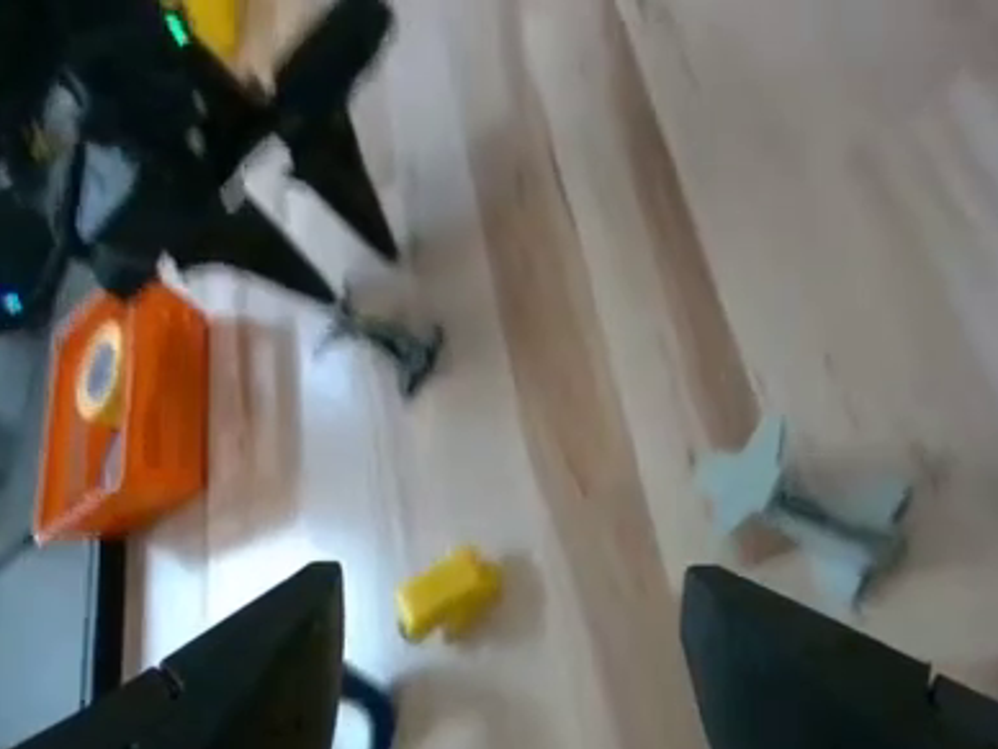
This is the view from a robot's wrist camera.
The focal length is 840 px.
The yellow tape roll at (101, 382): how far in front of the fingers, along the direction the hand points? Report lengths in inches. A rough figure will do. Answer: Still 15in.
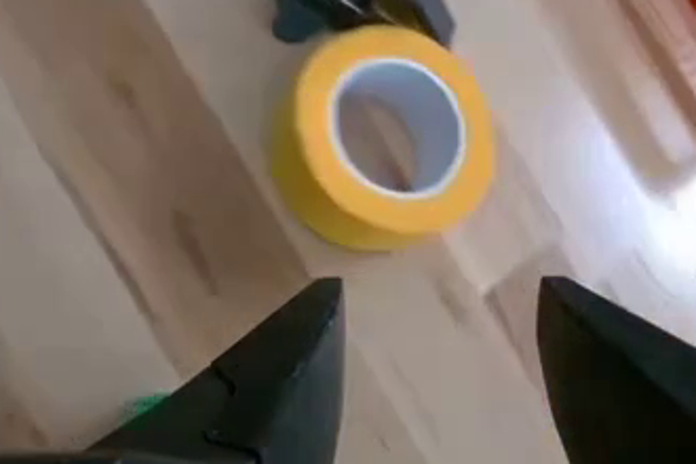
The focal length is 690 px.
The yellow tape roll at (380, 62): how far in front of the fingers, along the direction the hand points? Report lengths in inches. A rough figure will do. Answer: Still 4in.
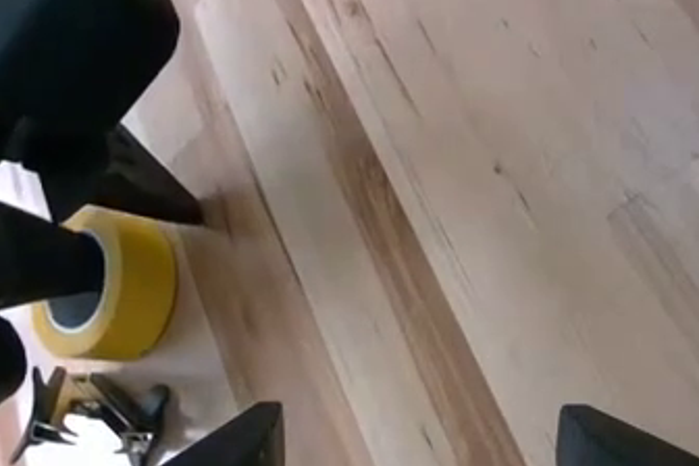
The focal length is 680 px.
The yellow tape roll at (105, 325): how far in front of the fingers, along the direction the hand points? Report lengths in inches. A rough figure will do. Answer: Still 5in.
